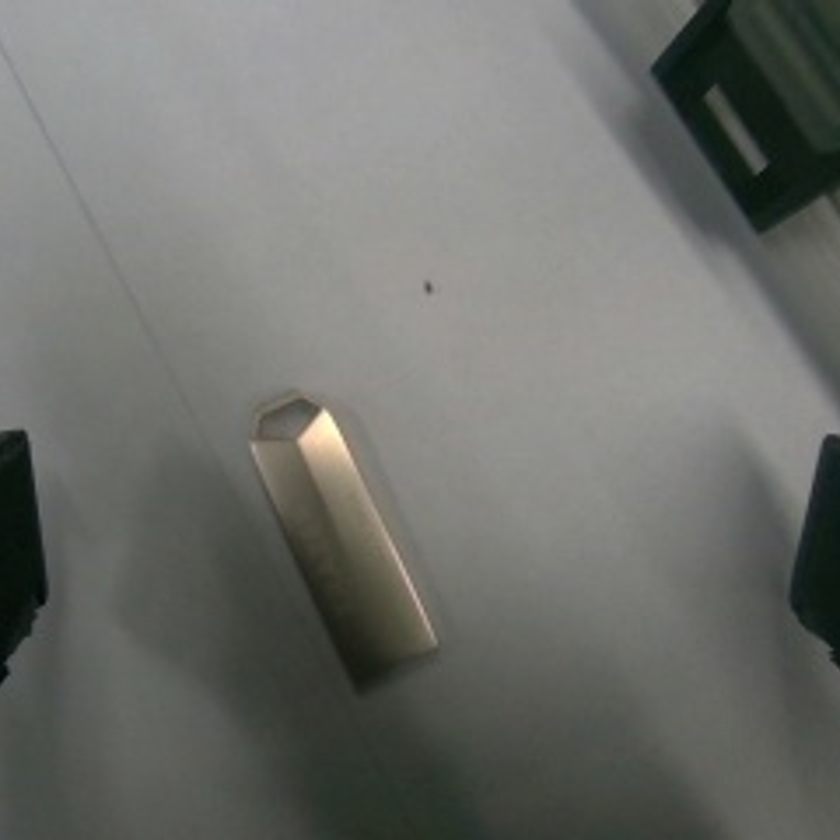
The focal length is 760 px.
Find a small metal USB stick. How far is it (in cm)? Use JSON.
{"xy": [344, 537], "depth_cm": 10.4}
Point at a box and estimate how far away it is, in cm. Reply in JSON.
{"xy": [831, 106], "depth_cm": 8.0}
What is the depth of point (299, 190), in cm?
10.9
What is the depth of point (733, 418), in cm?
10.2
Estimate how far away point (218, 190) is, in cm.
11.0
